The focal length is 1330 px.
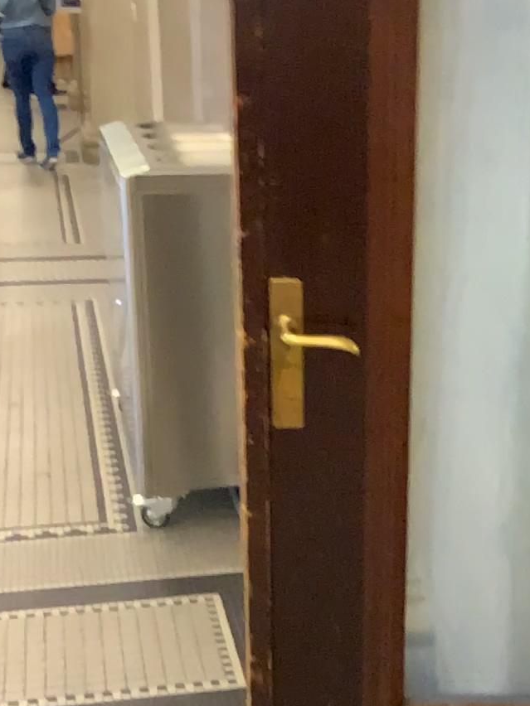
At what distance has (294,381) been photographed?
205 centimetres

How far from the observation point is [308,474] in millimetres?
2102

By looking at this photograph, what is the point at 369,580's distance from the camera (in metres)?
2.14

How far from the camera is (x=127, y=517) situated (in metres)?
3.90

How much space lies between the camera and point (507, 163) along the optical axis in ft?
7.56

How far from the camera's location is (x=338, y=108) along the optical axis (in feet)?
6.46

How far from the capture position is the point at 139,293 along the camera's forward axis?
143 inches

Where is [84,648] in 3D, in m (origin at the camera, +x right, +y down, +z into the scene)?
(-0.43, 0.71, 3.19)

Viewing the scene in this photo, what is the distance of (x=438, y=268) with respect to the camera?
2.63 m

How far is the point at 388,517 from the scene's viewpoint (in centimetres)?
211
